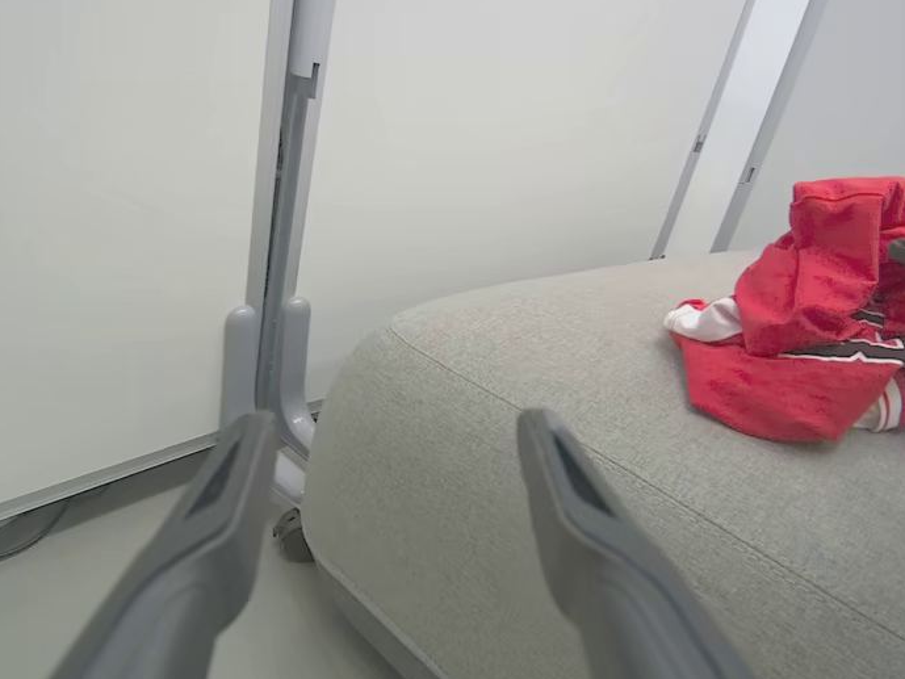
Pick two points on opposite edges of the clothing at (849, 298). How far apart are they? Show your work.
Physical size ≈ 15.5 cm
Edges: (838, 437), (860, 179)
Apparent size = √((860 - 838)² + (437 - 179)²) = 259 px
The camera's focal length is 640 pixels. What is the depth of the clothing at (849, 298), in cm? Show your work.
Depth = focal length × physical size / apparent size = 640 × 15.5 / 259 = 38.3 cm
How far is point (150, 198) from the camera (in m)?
0.591
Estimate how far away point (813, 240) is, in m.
0.394
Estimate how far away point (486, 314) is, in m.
0.525
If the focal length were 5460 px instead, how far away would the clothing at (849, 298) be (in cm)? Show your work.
Depth = focal length × physical size / apparent size = 5460 × 15.5 / 259 = 326.8 cm
